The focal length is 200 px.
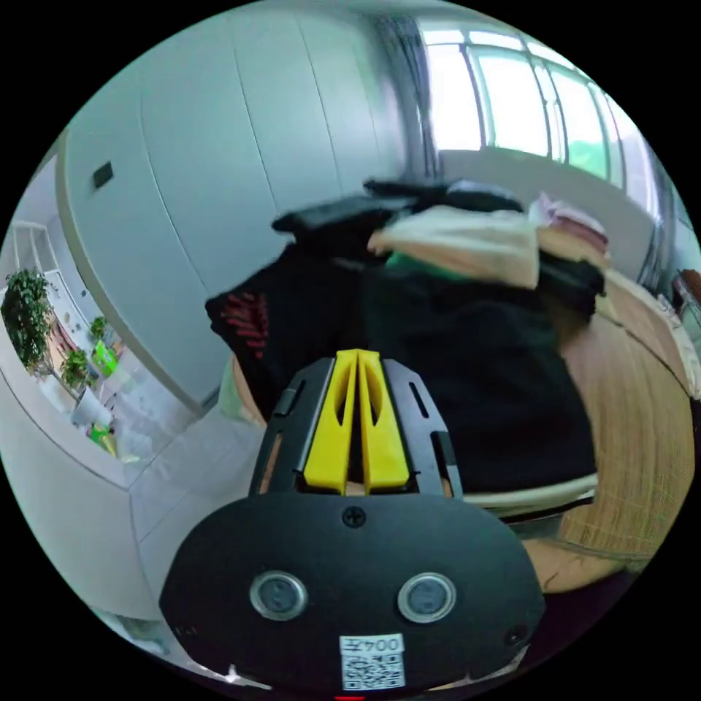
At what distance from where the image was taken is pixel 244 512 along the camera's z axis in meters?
0.044

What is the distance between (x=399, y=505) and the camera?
48 millimetres

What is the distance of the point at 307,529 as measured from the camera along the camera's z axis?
0.042 meters

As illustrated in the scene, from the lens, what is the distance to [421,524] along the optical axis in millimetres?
43

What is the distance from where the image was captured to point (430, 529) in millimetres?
42

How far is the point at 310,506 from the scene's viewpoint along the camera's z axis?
0.048 metres

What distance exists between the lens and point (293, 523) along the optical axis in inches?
1.70
